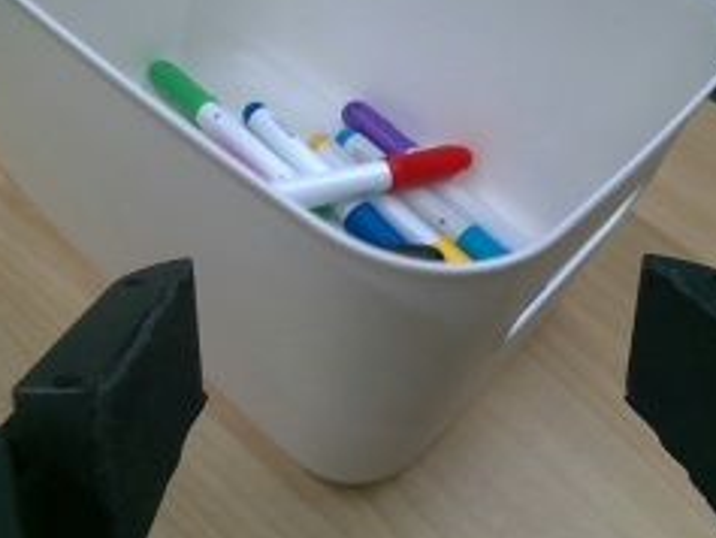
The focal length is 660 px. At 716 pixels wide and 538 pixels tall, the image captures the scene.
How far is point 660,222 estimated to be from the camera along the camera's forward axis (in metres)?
0.359

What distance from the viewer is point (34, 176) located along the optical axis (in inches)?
10.49

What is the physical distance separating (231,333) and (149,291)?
0.120 metres

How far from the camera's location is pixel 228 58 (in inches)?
14.81

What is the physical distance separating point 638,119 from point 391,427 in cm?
16.0

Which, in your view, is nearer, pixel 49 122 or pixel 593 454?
pixel 49 122

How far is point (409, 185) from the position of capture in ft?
1.066

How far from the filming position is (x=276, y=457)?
0.251 meters

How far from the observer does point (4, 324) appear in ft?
0.885

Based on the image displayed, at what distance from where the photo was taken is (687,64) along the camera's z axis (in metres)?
0.234

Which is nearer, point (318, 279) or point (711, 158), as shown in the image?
point (318, 279)

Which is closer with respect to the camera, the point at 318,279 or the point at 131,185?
the point at 318,279

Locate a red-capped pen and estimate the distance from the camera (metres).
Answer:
[376,176], 0.315 metres

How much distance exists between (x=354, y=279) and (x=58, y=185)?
0.159m

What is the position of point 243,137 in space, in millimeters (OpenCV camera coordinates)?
(-58, -67, 330)

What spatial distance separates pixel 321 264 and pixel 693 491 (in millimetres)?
211

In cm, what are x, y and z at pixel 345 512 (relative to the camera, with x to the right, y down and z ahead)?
(-0.4, 8.9, 24.3)

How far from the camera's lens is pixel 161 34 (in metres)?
0.353
